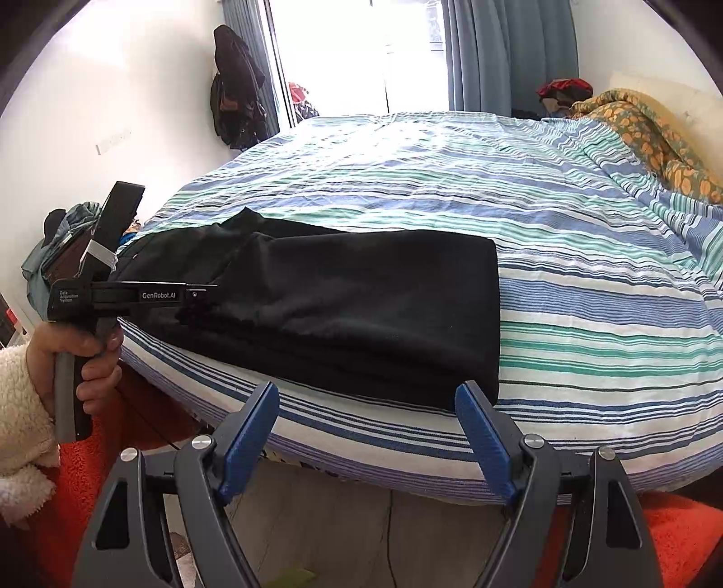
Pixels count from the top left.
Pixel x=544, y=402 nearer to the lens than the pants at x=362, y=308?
Yep

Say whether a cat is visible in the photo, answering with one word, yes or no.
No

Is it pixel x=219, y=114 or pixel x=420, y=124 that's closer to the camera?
Pixel x=420, y=124 sits closer.

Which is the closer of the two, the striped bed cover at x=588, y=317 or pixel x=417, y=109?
Closer: the striped bed cover at x=588, y=317

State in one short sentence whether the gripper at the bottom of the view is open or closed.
The gripper is open.

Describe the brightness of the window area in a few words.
Very bright and overexposed

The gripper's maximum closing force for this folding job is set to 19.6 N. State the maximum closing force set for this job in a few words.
19.6 N

